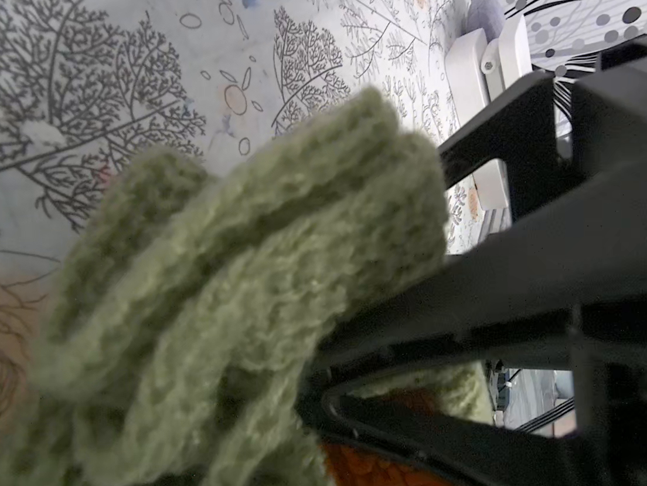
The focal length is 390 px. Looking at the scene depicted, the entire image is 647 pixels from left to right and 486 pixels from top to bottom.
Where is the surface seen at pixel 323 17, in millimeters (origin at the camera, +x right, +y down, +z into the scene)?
(1, -92, 183)

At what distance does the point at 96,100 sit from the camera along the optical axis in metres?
0.097

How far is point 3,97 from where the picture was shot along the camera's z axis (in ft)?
0.272

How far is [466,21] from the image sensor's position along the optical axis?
0.376 metres

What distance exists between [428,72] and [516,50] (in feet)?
0.248

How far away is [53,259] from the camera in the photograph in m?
0.086

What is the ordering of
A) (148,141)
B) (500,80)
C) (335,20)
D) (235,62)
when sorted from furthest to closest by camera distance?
(500,80) > (335,20) > (235,62) > (148,141)

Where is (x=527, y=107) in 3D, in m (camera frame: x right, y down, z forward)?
(0.053, -0.032, 0.102)

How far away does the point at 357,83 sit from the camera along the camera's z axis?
203 millimetres

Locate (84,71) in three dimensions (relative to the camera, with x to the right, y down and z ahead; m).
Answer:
(-0.054, -0.036, 0.096)

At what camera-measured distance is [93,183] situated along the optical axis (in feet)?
0.309

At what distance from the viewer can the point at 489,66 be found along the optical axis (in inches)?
12.76

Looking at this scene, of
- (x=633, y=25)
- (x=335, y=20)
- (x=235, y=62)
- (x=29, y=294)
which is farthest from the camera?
(x=633, y=25)

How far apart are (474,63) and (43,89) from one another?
1.020 feet

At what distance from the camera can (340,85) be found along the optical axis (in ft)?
0.622

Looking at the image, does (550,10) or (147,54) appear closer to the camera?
(147,54)

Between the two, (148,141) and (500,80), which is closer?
(148,141)

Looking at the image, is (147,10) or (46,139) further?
(147,10)

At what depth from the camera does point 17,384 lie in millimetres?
78

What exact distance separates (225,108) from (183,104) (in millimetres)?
16

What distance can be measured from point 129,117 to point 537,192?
11.0 cm

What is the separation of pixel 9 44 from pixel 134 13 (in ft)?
0.107
